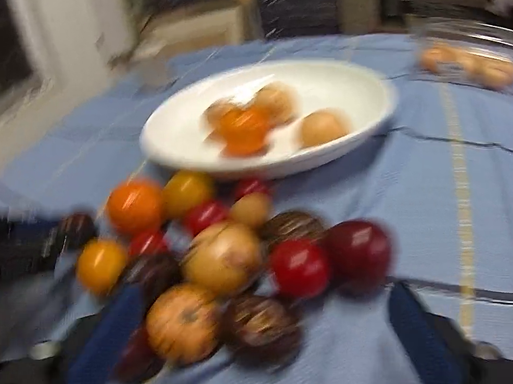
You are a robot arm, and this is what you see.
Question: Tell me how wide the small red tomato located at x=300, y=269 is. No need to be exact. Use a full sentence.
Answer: From the image, the width of the small red tomato located at x=300, y=269 is estimated at 0.03 metres.

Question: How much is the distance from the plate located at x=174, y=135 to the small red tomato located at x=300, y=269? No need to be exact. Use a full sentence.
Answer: From the plate located at x=174, y=135 to the small red tomato located at x=300, y=269 it is 0.24 metres.

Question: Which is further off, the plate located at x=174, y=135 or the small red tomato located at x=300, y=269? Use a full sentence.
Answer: Between the plate located at x=174, y=135 and the small red tomato located at x=300, y=269, the object deeper in the scene is the plate.

